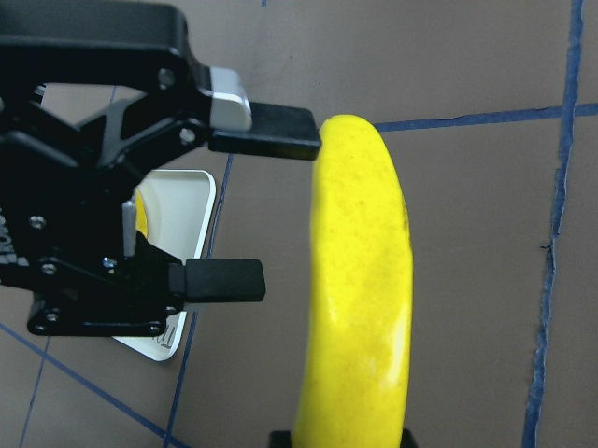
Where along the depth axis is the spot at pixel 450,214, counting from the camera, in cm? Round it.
The spot at pixel 450,214 sits about 39 cm away.
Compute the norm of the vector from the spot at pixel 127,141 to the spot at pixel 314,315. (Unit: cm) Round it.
Best guess: 9 cm.
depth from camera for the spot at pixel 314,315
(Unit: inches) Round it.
Roughly 5 in.
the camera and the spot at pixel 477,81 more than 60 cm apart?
No
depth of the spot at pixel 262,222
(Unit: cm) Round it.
53 cm from the camera.
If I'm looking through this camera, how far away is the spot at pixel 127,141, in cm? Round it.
15 cm.
